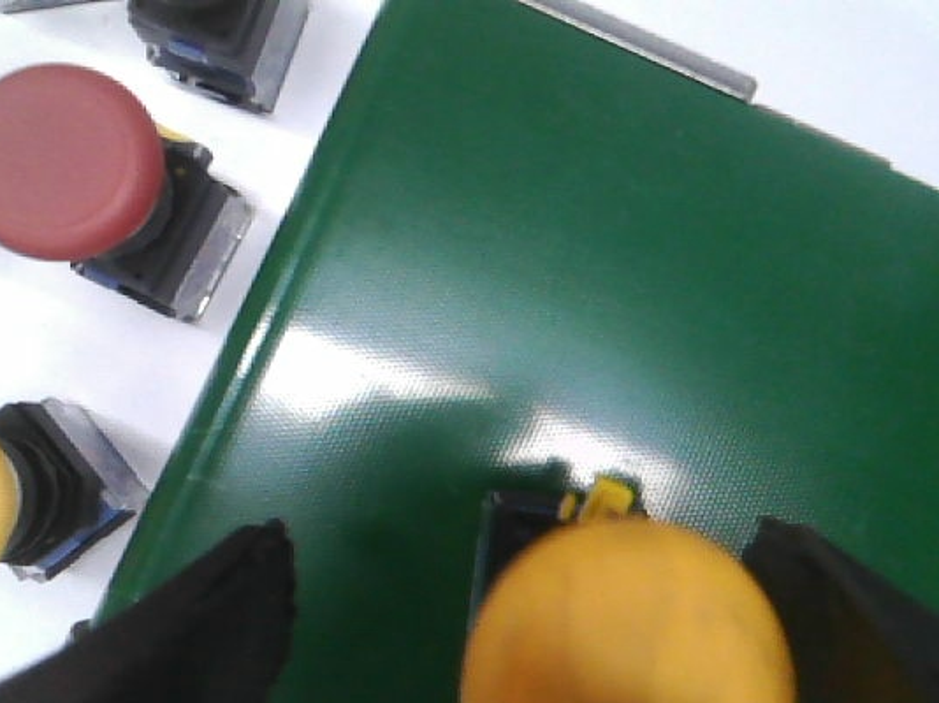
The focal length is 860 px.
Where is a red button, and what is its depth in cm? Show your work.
Pixel: (58, 150)
Endpoints: (60, 65), (60, 259)
Apparent size = 259 - 65 = 194 px
True size ≈ 3.7 cm
Distance = focal length * true size / apparent size = 860 * 3.7 / 194 = 16.4 cm
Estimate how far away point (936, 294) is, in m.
0.18
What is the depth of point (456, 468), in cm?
17.0
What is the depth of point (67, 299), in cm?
23.5
